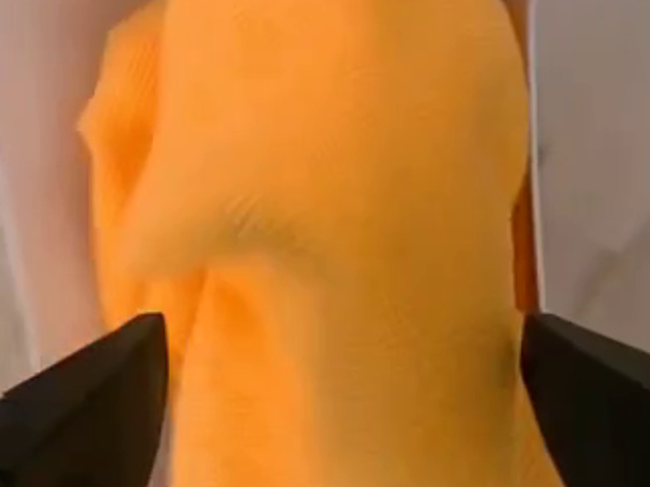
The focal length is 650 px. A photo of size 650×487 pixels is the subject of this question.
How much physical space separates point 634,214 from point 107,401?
18.6cm

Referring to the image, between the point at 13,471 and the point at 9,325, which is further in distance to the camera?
the point at 9,325

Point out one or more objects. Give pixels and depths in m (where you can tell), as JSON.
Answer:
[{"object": "crumpled orange microfiber towel", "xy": [322, 196], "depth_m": 0.121}, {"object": "shallow white plastic tray", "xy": [11, 135]}]

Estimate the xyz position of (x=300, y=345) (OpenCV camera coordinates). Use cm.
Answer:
(-0.5, 1.9, 12.4)

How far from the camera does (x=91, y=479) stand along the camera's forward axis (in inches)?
2.94

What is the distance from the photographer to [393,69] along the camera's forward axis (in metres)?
0.120

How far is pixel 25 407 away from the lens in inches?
2.85

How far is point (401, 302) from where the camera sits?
12.3 centimetres

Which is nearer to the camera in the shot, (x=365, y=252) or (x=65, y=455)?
(x=65, y=455)

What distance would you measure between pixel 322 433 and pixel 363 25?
77mm

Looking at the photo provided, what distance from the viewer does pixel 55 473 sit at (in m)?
0.066

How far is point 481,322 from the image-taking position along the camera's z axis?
0.415 feet

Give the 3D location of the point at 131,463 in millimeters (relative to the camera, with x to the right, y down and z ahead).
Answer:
(-26, 30, 87)

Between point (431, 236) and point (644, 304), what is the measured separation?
0.127 metres

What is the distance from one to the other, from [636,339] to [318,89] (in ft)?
0.507

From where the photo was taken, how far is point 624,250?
215 millimetres

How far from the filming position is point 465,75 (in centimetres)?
12.5

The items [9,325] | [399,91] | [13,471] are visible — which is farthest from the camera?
[9,325]
